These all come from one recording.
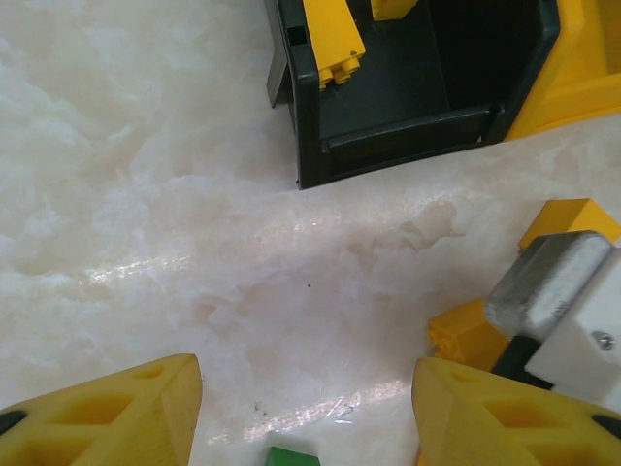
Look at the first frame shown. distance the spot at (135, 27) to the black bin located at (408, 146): 0.161 metres.
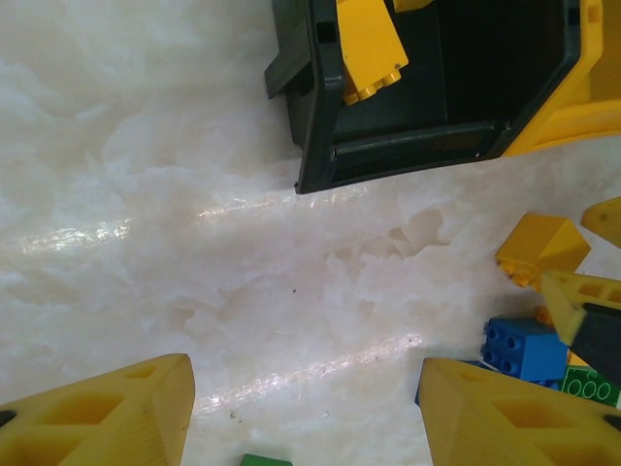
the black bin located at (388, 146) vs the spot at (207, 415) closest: The black bin located at (388, 146).
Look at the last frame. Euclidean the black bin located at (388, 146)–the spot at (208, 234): 0.102 metres.
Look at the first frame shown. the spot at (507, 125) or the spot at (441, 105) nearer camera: The spot at (507, 125).
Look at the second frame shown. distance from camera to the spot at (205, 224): 0.200 metres.
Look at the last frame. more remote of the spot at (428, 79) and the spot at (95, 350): The spot at (428, 79).
